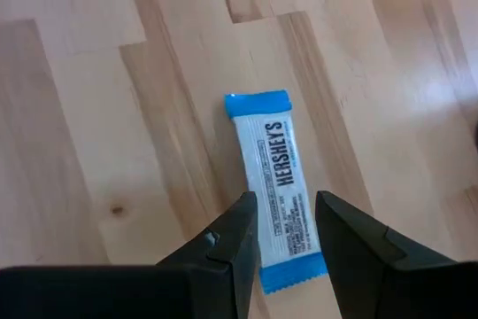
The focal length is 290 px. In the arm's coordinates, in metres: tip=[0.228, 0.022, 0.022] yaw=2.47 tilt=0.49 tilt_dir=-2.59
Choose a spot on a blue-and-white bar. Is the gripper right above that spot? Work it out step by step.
Blue-and-white bar: at (277, 181)
Going straight down, the gripper lands at: (278, 202)
Offset right in the image ≈ 0.000 m
Offset up in the image ≈ 0.010 m
Image right, in the arm's axes = (cos(yaw), sin(yaw)) = (cos(2.47), sin(2.47)) = (-0.783, 0.622)
Image up, in the arm's axes = (-sin(yaw), cos(yaw)) = (-0.622, -0.783)
Move = offset right × image right + offset up × image up = 0.000 × (-0.783, 0.622) + 0.010 × (-0.622, -0.783) = (-0.006, -0.008) m
New position = tip + move = (0.228, 0.022) + (-0.006, -0.008) = (0.222, 0.014) m
Distance to move = √((-0.006)² + (-0.008)²) = 0.010 m
Lined up (within 0.02 m)? 0.010 < 0.02, so yes
